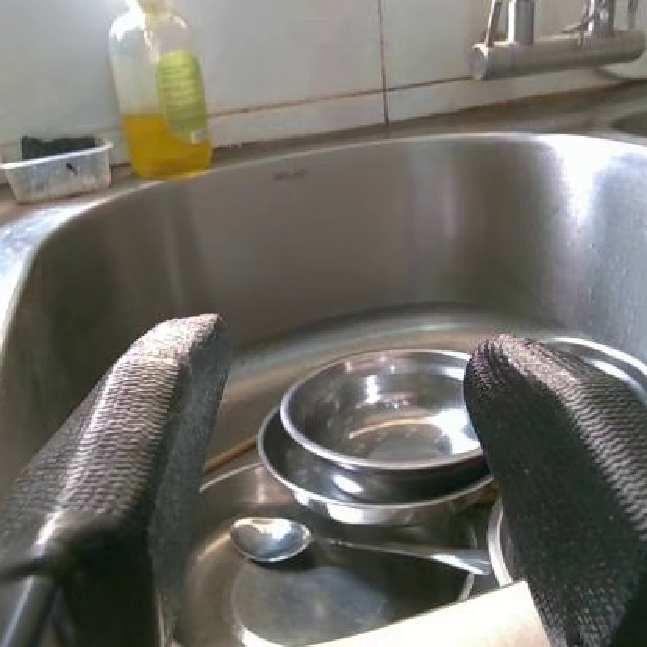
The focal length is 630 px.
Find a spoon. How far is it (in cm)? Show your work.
Location: (275, 538)
Edges: (229, 538), (487, 551)
Size in pixels = √((487 − 229)² + (551 − 538)²) = 258 px
True size ≈ 15.2 cm
Distance from the camera = focal length × true size / size in pixels = 630 × 15.2 / 258 = 37.1 cm
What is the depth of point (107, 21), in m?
0.529
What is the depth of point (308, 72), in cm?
59.7
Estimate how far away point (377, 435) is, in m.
0.438
